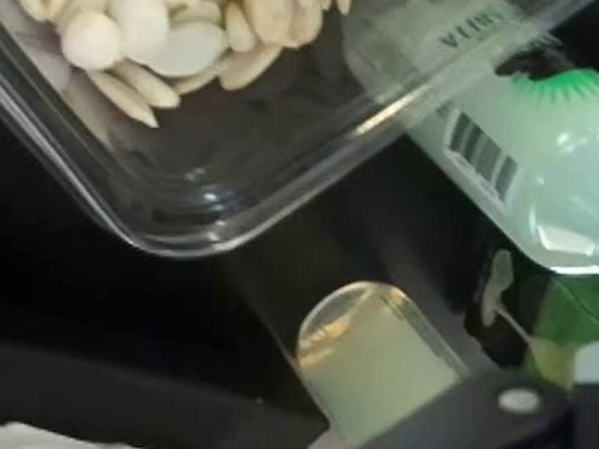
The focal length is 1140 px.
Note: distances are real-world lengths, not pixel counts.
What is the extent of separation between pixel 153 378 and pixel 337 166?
93mm

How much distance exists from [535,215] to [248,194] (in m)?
0.070

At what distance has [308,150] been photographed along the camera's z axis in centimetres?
28.3

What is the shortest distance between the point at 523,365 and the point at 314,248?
3.64 inches

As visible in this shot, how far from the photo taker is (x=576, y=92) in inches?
10.99

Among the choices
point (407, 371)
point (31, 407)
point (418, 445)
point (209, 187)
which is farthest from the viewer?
point (407, 371)

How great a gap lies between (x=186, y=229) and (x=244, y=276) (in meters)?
0.122

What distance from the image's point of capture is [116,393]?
330 millimetres

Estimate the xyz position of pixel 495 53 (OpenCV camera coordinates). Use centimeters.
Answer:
(4.9, -4.3, 28.4)

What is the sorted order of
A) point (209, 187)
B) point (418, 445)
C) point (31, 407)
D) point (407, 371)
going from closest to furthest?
point (418, 445) → point (209, 187) → point (31, 407) → point (407, 371)

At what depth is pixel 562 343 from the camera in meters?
0.398

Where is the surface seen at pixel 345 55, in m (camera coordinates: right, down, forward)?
(0.012, -0.043, 0.291)

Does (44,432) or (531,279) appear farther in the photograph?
(531,279)

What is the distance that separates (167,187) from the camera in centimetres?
26.7

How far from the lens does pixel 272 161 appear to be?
0.281 meters

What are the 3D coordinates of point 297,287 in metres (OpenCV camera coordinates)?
(0.000, 0.022, 0.403)

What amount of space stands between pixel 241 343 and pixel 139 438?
60mm

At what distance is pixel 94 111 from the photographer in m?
0.264

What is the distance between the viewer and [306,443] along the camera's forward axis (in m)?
0.390

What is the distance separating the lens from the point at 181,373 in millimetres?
347

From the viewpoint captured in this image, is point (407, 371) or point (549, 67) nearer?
point (549, 67)

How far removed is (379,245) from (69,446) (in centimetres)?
13.1
